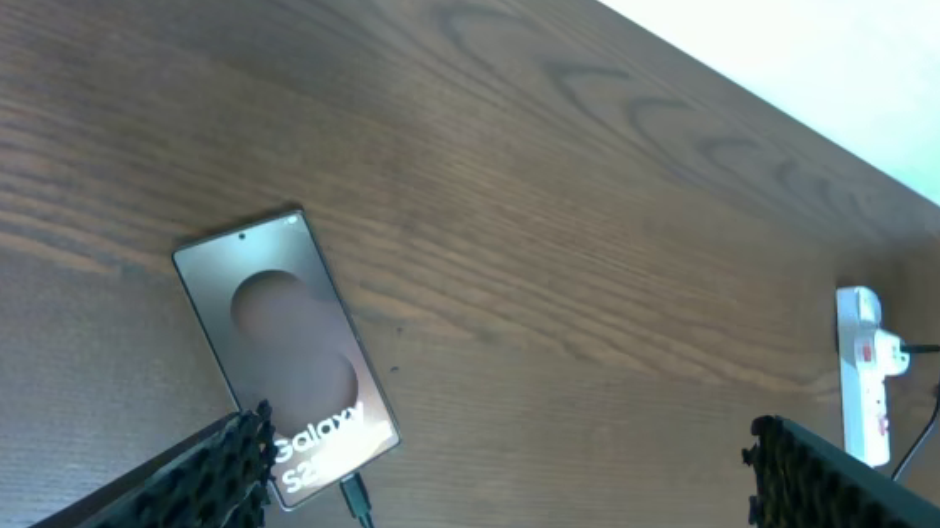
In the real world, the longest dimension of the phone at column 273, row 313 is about 16 cm.
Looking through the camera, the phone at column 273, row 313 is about 32 cm away.
